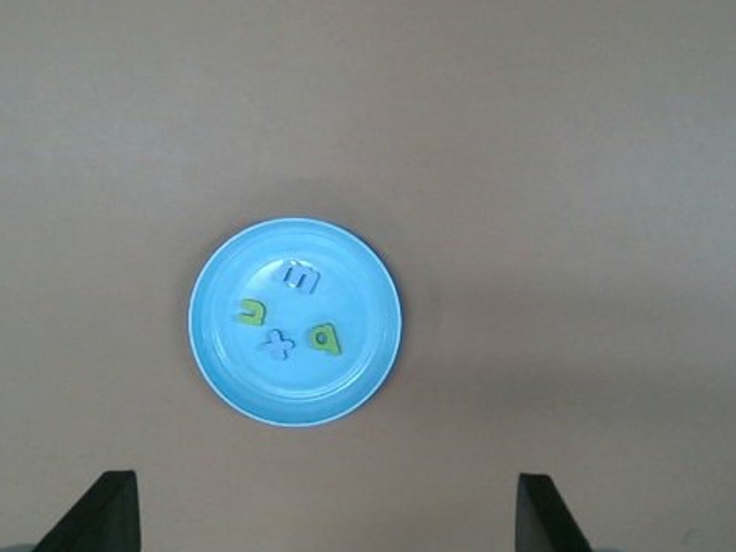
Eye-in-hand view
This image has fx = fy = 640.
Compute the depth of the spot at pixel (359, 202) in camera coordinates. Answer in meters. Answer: approx. 0.620 m
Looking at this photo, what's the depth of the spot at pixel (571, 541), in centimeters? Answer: approx. 11.9 cm
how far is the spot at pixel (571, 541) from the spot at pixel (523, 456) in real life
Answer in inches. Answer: approx. 22.1 in
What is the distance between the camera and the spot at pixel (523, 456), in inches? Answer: approx. 25.6 in
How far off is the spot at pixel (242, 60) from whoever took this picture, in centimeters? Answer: approx. 60.3 cm
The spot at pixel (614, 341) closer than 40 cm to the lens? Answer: no
